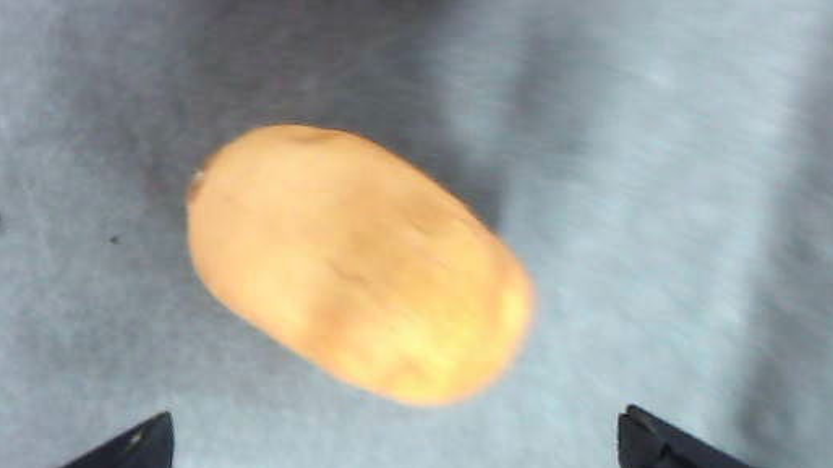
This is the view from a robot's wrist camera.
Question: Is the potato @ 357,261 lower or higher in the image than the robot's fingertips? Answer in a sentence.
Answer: In the image, the potato @ 357,261 appears higher than the robot's fingertips.

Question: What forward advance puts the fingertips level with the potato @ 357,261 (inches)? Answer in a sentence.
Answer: The forward distance from the fingertips along the gripper's axis to the potato @ 357,261 is 1.7in.

